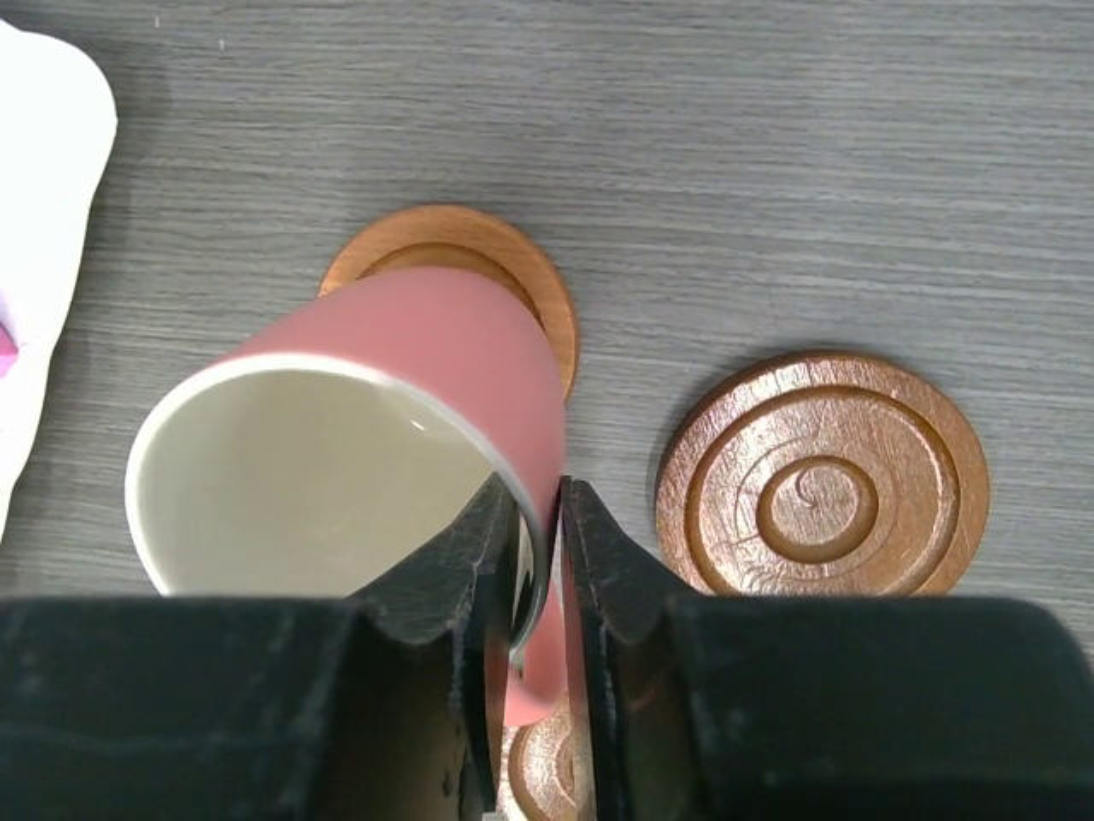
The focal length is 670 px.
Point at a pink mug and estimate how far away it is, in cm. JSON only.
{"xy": [354, 423], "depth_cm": 18.6}
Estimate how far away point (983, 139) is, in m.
0.198
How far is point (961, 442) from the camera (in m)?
0.215
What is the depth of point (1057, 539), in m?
0.233
